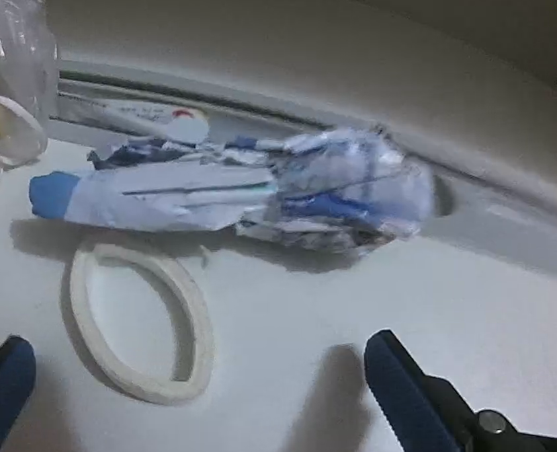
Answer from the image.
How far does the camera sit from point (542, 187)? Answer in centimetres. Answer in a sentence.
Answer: Point (542, 187) lies at roughly 19.6 centimeters from the camera.
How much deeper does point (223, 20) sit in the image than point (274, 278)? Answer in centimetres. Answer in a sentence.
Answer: Along the depth axis, point (223, 20) lies beyond point (274, 278) by 9.0 centimeters.
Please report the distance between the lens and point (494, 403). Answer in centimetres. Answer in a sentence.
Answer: The distance from the camera to point (494, 403) is 12.3 centimeters.
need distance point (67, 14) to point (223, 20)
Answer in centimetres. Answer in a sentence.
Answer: The real-world distance between point (67, 14) and point (223, 20) is approximately 10.0 centimeters.
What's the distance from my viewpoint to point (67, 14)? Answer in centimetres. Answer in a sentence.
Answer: From where the picture was taken, point (67, 14) is about 20.7 centimeters away.
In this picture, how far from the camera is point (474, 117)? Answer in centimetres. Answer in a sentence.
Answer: From the lens, point (474, 117) is about 21.9 centimeters away.
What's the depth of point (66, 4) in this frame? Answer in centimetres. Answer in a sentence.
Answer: In this image, the depth of point (66, 4) is roughly 21.5 centimeters.
